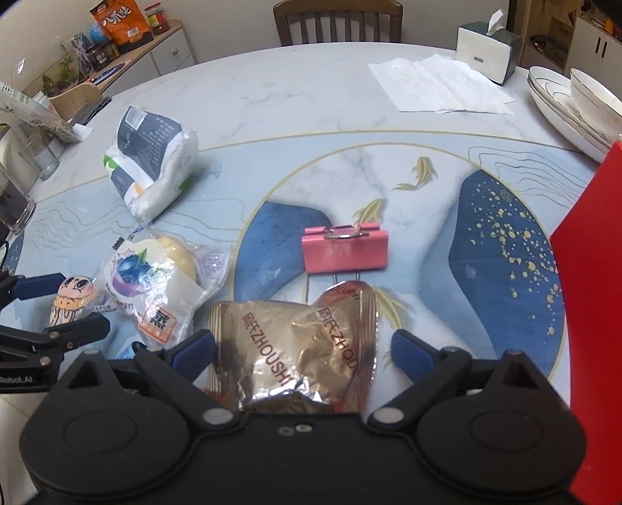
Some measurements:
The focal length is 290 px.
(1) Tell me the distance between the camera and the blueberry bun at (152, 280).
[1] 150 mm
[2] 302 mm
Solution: 1
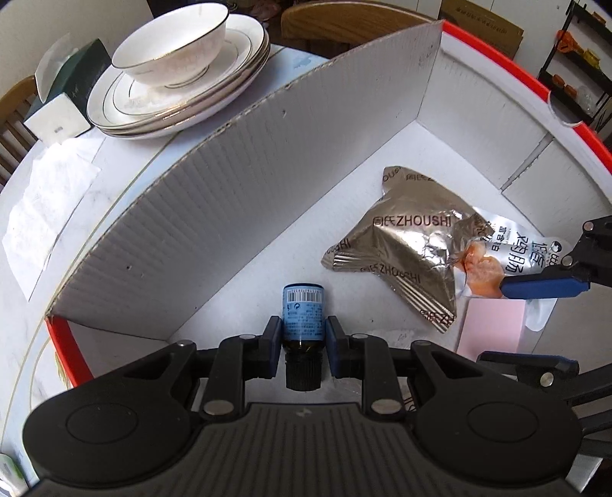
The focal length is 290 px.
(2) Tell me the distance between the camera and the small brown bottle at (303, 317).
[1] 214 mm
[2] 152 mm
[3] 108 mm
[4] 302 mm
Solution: 2
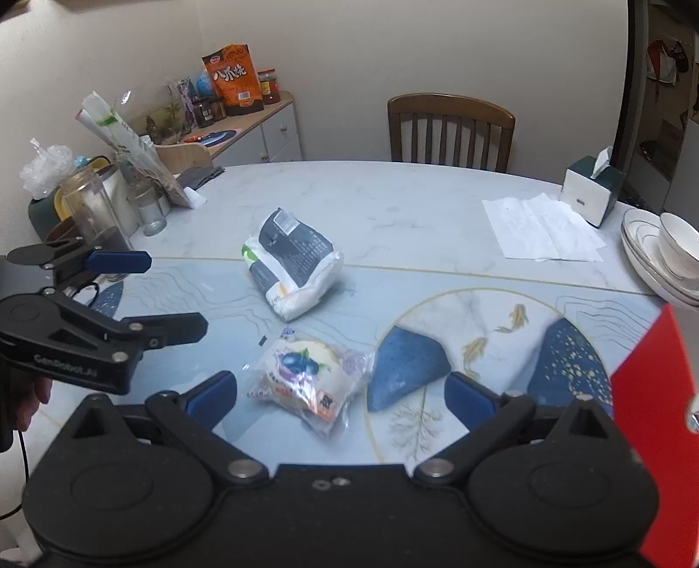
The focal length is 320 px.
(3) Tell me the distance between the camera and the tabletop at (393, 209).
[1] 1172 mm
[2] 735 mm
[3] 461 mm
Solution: 3
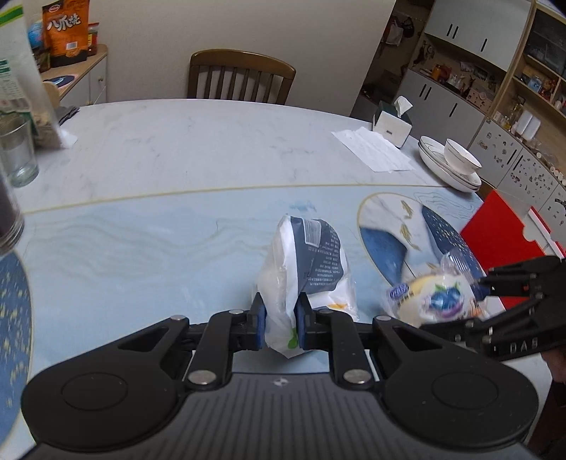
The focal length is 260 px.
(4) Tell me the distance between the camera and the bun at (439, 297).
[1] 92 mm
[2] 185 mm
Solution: 2
